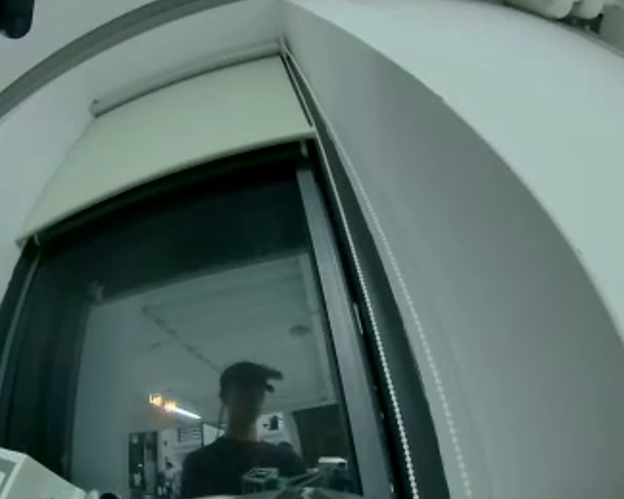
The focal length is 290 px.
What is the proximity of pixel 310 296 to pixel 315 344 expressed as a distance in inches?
3.13

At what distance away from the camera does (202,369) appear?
0.379m

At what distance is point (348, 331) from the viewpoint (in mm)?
354

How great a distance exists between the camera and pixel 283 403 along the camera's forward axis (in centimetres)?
33.4

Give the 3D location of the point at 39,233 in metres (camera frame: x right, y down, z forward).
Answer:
(-0.706, -0.093, 0.610)

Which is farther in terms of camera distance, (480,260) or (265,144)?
(265,144)

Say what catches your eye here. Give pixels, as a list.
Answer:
- white roller blind (187,137)

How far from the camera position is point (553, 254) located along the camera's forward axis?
0.328 feet

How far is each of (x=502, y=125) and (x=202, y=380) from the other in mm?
424

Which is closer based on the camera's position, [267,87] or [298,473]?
[298,473]

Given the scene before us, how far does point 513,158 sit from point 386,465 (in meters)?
0.295

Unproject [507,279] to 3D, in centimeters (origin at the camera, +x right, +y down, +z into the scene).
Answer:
(9.9, 1.0, 13.4)

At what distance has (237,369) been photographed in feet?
1.225

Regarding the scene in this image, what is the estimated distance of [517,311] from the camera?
0.127 meters

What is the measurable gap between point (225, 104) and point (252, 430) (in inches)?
31.65

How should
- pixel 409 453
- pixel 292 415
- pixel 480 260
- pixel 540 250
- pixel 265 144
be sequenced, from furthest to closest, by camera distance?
pixel 265 144
pixel 292 415
pixel 409 453
pixel 480 260
pixel 540 250

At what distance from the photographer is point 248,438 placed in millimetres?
309

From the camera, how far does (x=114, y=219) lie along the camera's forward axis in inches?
25.30
